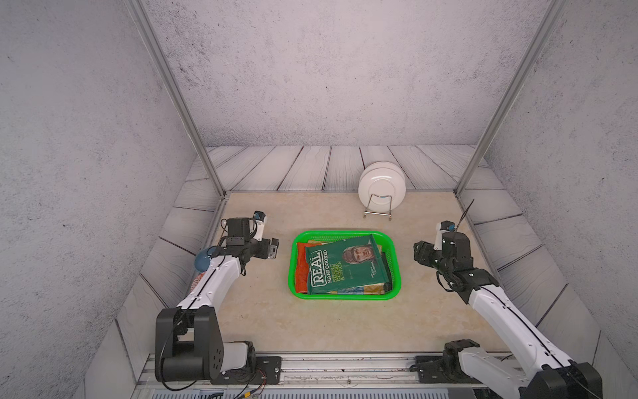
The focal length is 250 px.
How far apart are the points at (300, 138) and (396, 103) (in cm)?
40.0
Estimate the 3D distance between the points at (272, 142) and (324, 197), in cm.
35.2
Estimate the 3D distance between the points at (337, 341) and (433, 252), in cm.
41.4
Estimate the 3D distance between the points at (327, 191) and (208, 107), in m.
0.627
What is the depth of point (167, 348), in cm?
41.7
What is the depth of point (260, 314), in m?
0.862
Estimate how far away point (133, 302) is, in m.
0.709
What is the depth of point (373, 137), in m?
1.046
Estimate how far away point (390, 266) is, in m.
0.889
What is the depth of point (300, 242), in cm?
93.5
